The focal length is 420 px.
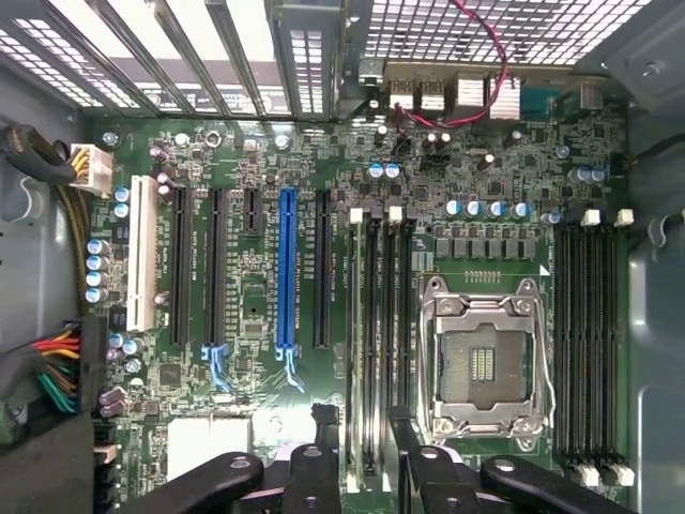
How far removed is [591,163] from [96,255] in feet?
0.991

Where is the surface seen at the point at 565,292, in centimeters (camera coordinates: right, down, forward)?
(13.5, 1.9, 25.2)

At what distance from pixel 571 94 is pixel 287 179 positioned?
0.175 m

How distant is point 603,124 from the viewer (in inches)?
10.25

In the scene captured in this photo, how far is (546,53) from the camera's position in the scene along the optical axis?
0.209 meters

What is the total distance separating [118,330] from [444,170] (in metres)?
0.214

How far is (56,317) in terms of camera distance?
0.739 ft

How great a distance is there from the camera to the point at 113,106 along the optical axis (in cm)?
23.4

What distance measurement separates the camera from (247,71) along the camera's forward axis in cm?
19.4

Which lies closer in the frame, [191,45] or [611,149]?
[191,45]

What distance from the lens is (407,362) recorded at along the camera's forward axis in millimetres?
249

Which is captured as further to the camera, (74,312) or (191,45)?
(74,312)

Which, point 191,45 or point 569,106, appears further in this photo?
point 569,106

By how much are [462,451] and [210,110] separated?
0.815 feet

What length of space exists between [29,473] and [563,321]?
27.8 cm

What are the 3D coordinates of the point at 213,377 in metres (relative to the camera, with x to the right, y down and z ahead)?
(-0.070, 0.063, 0.229)

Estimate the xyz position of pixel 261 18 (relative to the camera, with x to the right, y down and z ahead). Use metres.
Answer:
(-0.029, -0.090, 0.154)

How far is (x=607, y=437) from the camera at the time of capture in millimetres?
250

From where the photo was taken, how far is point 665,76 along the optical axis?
190 mm

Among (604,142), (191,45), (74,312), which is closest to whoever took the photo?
(191,45)

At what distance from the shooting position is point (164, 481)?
0.794 feet

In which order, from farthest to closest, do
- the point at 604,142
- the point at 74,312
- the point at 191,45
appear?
1. the point at 604,142
2. the point at 74,312
3. the point at 191,45

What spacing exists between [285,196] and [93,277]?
11.8 cm
